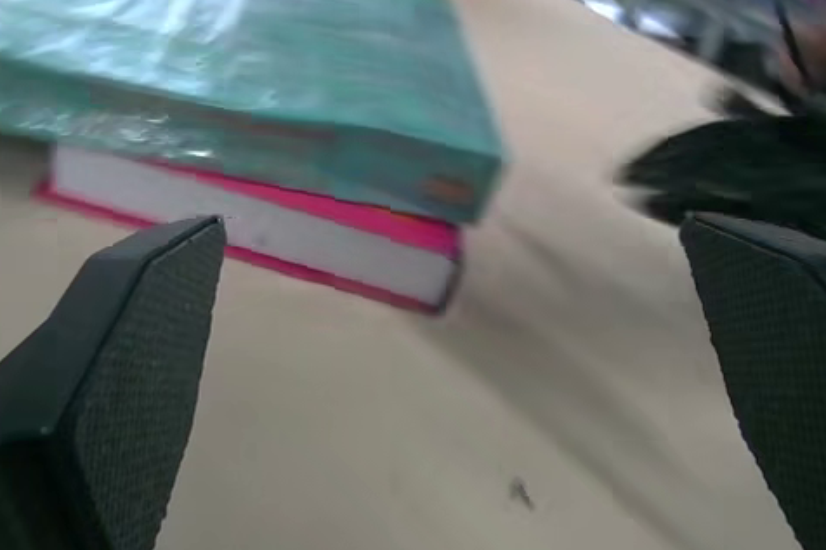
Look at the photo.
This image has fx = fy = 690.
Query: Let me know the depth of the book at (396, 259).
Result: 23.9 cm
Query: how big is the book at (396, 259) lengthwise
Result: 14.5 cm
